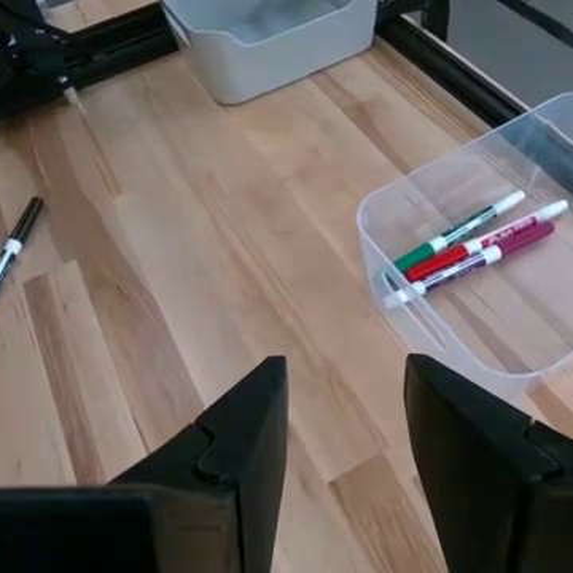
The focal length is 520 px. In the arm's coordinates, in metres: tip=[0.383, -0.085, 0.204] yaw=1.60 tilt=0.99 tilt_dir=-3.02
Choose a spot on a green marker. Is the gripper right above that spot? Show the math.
Green marker: at (486, 215)
Going straight down, the gripper lands at: (379, 548)
Offset right in the picture ≈ 0.096 m
Offset up in the picture ≈ 0.217 m
Picture right, in the arm's axes = (cos(yaw), sin(yaw)) = (cos(1.60), sin(1.60)) = (-0.029, 1.000)
Picture up, in the arm's axes = (-sin(yaw), cos(yaw)) = (-1.000, -0.029)
Move = offset right × picture right + offset up × picture up = 0.096 × (-0.029, 1.000) + 0.217 × (-1.000, -0.029) = (-0.220, 0.090) m
Target = tip + move = (0.383, -0.085) + (-0.220, 0.090) = (0.163, 0.005) m
Distance to move = √((-0.220)² + 0.090²) = 0.238 m
Lined up (within 0.02 m)? 0.238 ≥ 0.02, so no
